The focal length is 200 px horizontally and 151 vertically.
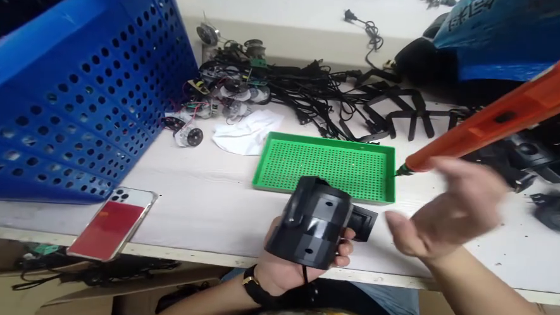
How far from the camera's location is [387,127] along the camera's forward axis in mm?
447

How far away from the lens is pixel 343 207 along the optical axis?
0.209 metres

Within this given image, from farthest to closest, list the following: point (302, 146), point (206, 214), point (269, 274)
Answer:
point (302, 146)
point (206, 214)
point (269, 274)

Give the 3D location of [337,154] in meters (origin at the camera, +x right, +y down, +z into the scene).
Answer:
(0.114, -0.005, 0.405)

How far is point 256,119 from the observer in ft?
1.404

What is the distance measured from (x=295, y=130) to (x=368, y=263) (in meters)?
0.351

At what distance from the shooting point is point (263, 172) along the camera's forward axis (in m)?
0.382

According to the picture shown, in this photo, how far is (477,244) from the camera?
0.309 m

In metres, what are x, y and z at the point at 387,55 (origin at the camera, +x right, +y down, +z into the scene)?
(0.287, -0.355, 0.595)

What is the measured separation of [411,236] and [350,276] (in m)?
0.193

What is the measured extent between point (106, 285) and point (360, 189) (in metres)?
1.007

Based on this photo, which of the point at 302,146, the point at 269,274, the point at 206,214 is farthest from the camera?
the point at 302,146

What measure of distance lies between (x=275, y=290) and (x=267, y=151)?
0.967 ft

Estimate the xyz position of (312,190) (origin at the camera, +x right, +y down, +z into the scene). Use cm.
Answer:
(3.5, 4.6, 21.3)

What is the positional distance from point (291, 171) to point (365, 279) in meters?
0.261

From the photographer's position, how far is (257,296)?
223 mm

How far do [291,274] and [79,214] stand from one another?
0.374 metres

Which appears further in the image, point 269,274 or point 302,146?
point 302,146

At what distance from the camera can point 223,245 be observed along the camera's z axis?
31.0 centimetres

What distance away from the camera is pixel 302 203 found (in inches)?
7.95

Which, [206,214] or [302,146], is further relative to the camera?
[302,146]

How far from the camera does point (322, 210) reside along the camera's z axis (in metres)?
0.197
